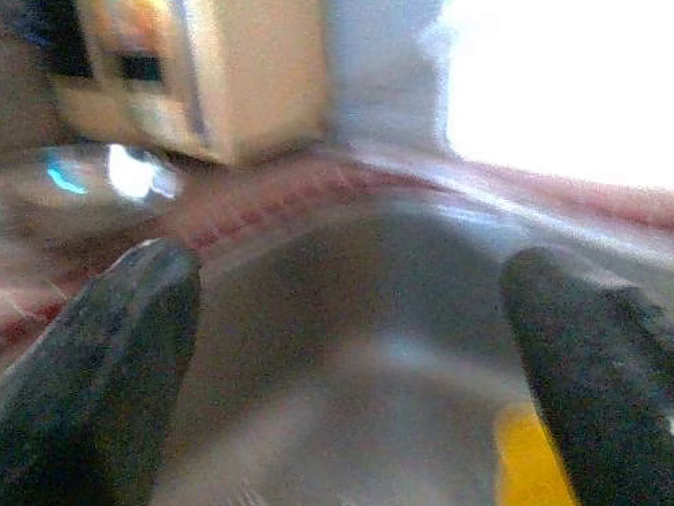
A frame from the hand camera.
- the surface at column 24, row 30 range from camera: 44.9 cm
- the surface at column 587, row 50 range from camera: 36.8 cm
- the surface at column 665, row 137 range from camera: 35.9 cm
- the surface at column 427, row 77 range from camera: 44.6 cm
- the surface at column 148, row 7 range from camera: 37.6 cm
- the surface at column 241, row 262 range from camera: 34.0 cm
